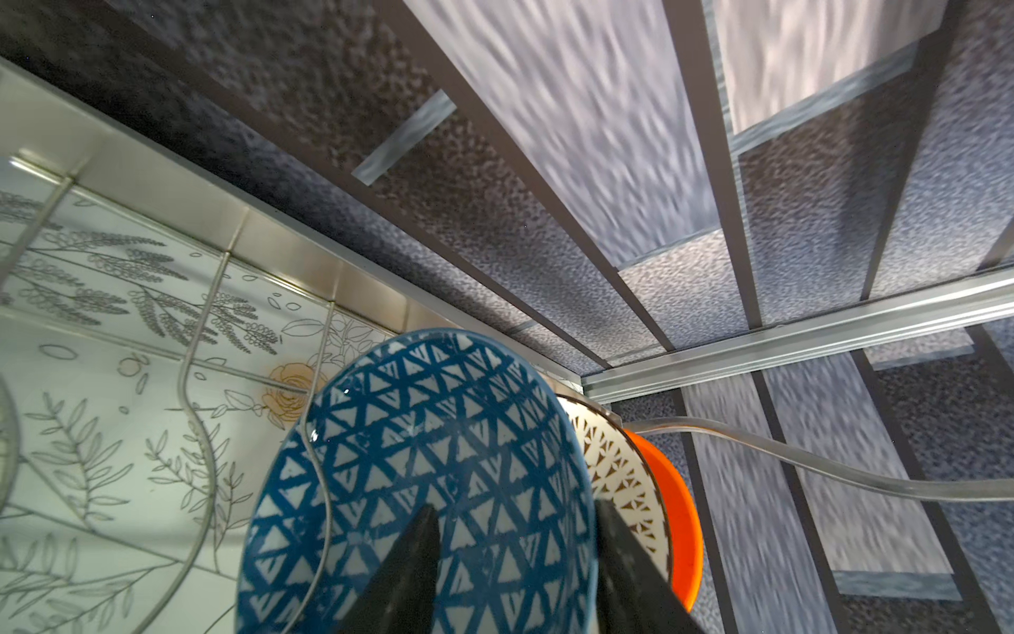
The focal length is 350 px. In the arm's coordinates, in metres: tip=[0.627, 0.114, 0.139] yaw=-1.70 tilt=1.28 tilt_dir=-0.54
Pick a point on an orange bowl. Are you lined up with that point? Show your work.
Orange bowl: at (682, 527)
Spot straight below the gripper: (355, 537)
Offset right in the picture ≈ 0.146 m
Offset up in the picture ≈ 0.013 m
Picture right, in the arm's axes = (cos(yaw), sin(yaw)) = (cos(-1.70), sin(-1.70)) = (-0.129, -0.992)
Picture up, in the arm's axes = (-sin(yaw), cos(yaw)) = (0.992, -0.129)
Move = offset right · picture right + offset up · picture up = 0.146 · (-0.129, -0.992) + 0.013 · (0.992, -0.129) = (-0.006, -0.147) m
Target = tip + move = (0.627, 0.114) + (-0.006, -0.147) = (0.621, -0.033) m
Distance to move = √((-0.006)² + (-0.147)²) = 0.147 m
Lined up (within 0.02 m)? 0.147 ≥ 0.02, so no
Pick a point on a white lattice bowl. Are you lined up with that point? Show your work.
White lattice bowl: at (613, 466)
Spot straight below the gripper: (355, 537)
Offset right in the picture ≈ 0.089 m
Offset up in the picture ≈ 0.033 m
Picture right, in the arm's axes = (cos(yaw), sin(yaw)) = (cos(-1.70), sin(-1.70)) = (-0.129, -0.992)
Picture up, in the arm's axes = (-sin(yaw), cos(yaw)) = (0.992, -0.129)
Move = offset right · picture right + offset up · picture up = 0.089 · (-0.129, -0.992) + 0.033 · (0.992, -0.129) = (0.021, -0.093) m
Target = tip + move = (0.627, 0.114) + (0.021, -0.093) = (0.648, 0.021) m
Distance to move = √(0.021² + (-0.093)²) = 0.095 m
Lined up (within 0.02 m)? 0.095 ≥ 0.02, so no
